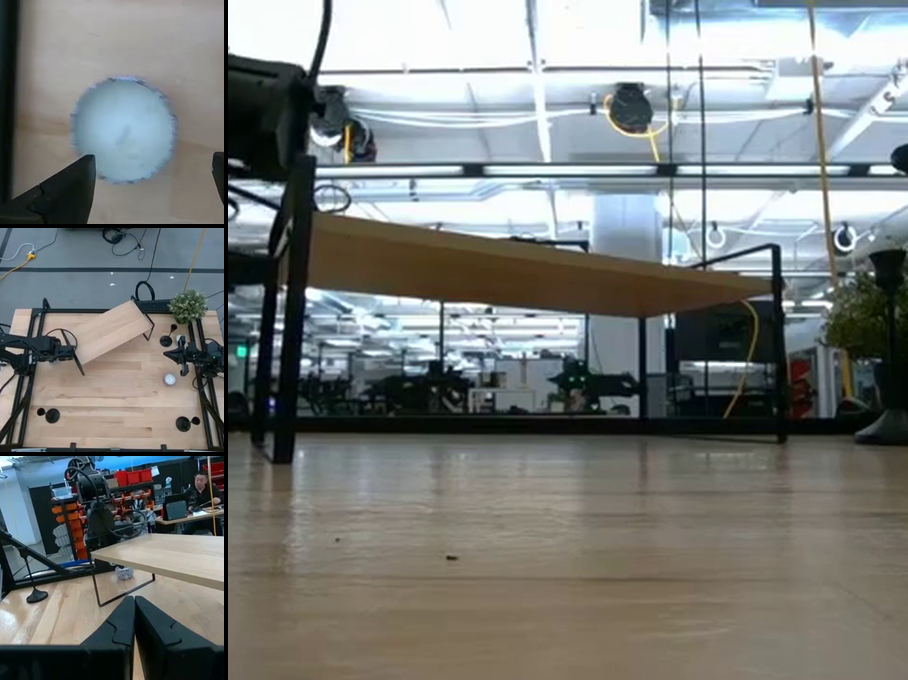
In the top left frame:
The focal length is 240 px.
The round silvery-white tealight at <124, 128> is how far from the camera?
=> Approximately 5.2 in
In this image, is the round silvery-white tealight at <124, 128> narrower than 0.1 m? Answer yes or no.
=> Yes
